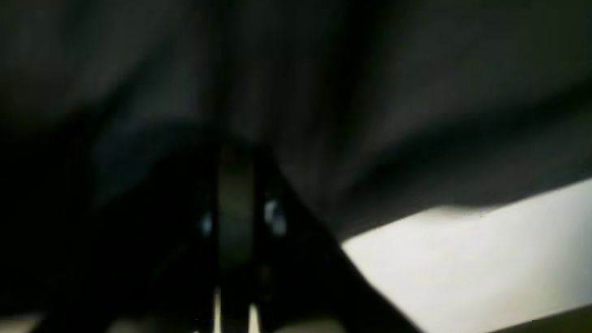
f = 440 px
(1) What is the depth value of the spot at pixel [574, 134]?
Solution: Approx. 165 millimetres
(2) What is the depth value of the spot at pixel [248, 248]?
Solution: Approx. 97 millimetres
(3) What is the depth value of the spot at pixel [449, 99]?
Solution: Approx. 143 millimetres
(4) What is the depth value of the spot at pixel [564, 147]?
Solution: Approx. 166 millimetres
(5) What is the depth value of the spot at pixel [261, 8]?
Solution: Approx. 112 millimetres
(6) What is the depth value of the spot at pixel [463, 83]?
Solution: Approx. 142 millimetres
